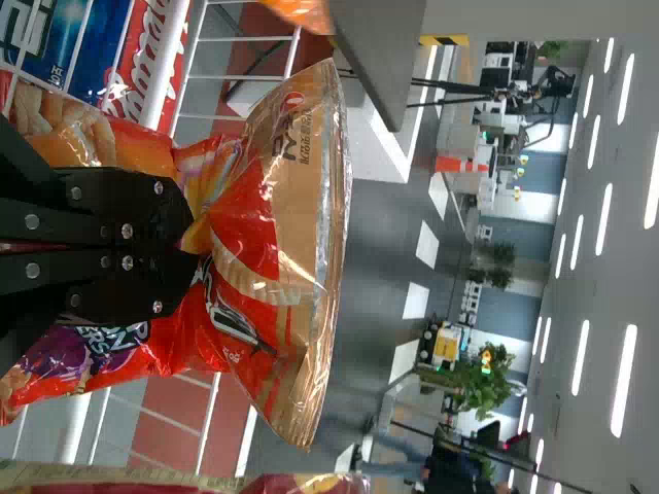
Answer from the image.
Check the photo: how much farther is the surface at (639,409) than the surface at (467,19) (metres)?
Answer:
2.07
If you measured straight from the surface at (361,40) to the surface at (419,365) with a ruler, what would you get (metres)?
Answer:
6.92
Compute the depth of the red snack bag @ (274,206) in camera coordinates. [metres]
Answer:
0.15
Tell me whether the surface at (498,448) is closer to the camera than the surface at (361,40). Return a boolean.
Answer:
false
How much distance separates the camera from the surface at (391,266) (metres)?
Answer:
4.92
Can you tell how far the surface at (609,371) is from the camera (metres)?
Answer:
4.89
